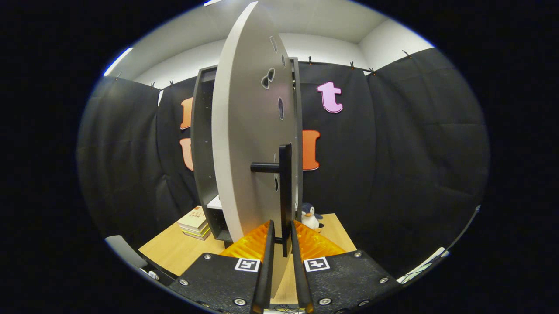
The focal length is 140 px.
### Less than 120 centimeters from the camera: is that where the shoe cabinet at pixel (201, 148) is? (Y/N)
Y

### What's the distance from my viewpoint to the surface at (322, 206) (centimeters)? No need to be exact.
I'd say 102 centimeters.

### Depth estimate for the surface at (192, 140), please. Give it in centimeters. No need to be exact.
That's 42 centimeters.

### Please report the distance between the lens and the surface at (360, 154). Give it in centimeters. No need to be exact.
Its depth is about 95 centimeters.

### What distance separates the surface at (353, 192) from the camera (centimeters)? No need to be exact.
The surface at (353, 192) sits about 100 centimeters away.

